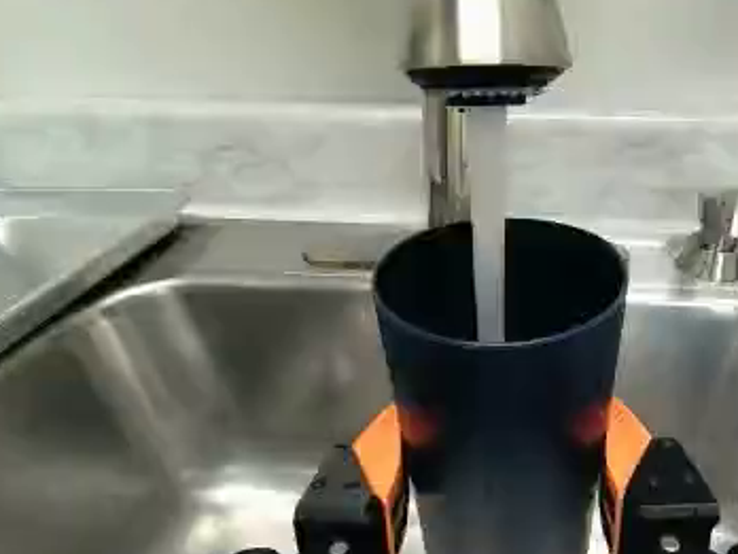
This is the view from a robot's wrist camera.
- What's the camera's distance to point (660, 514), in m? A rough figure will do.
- 0.10 m
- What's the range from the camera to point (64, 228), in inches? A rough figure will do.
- 21 in
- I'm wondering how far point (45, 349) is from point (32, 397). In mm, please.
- 31 mm
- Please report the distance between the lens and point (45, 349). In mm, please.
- 381 mm
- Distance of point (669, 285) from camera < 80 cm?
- yes
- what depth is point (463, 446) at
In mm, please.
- 126 mm
